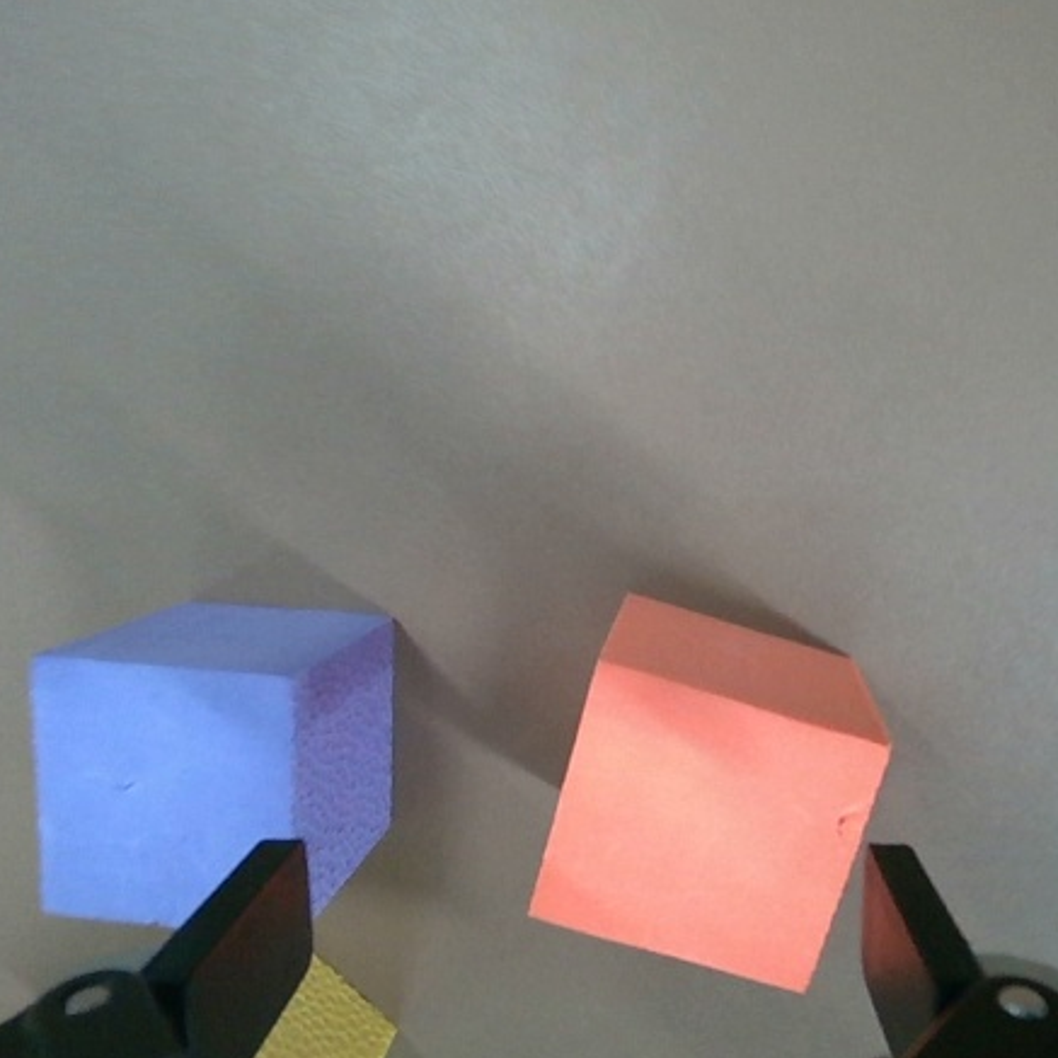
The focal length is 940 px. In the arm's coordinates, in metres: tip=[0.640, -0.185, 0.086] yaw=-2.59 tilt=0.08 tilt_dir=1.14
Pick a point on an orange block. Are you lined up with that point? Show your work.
Orange block: at (729, 754)
Spot straight below the gripper: (604, 820)
Error right in the image ~ 0.026 m
Error up in the image ~ 0.014 m
Image right, in the arm's axes = (cos(yaw), sin(yaw)) = (cos(-2.59), sin(-2.59)) = (-0.852, -0.524)
Image up, in the arm's axes = (-sin(yaw), cos(yaw)) = (0.524, -0.852)
Move = error right * image right + error up * image up = 0.026 * (-0.852, -0.524) + 0.014 * (0.524, -0.852) = (-0.015, -0.026) m
New position = tip + move = (0.640, -0.185) + (-0.015, -0.026) = (0.625, -0.211) m
Length of the move = sqrt((-0.015)**2 + (-0.026)**2) = 0.030 m
Lined up (within 0.02 m)? 0.030 >= 0.02, so no
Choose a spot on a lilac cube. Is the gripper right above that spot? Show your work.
Lilac cube: at (204, 729)
Spot straight below the gripper: (604, 820)
Error right in the image ~ -0.085 m
Error up in the image ~ 0.019 m
Image right, in the arm's axes = (cos(yaw), sin(yaw)) = (cos(-2.59), sin(-2.59)) = (-0.852, -0.524)
Image up, in the arm's axes = (-sin(yaw), cos(yaw)) = (0.524, -0.852)
Move = error right * image right + error up * image up = -0.085 * (-0.852, -0.524) + 0.019 * (0.524, -0.852) = (0.082, 0.028) m
New position = tip + move = (0.640, -0.185) + (0.082, 0.028) = (0.722, -0.157) m
Length of the move = sqrt(0.082**2 + 0.028**2) = 0.087 m
Lined up (within 0.02 m)? 0.087 >= 0.02, so no
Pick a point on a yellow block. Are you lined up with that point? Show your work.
Yellow block: at (328, 1044)
Spot straight below the gripper: (604, 820)
Error right in the image ~ -0.081 m
Error up in the image ~ -0.083 m
Image right, in the arm's axes = (cos(yaw), sin(yaw)) = (cos(-2.59), sin(-2.59)) = (-0.852, -0.524)
Image up, in the arm's axes = (-sin(yaw), cos(yaw)) = (0.524, -0.852)
Move = error right * image right + error up * image up = -0.081 * (-0.852, -0.524) + (-0.083) * (0.524, -0.852) = (0.026, 0.113) m
New position = tip + move = (0.640, -0.185) + (0.026, 0.113) = (0.666, -0.072) m
Length of the move = sqrt(0.026**2 + 0.113**2) = 0.116 m
Lined up (within 0.02 m)? 0.116 >= 0.02, so no
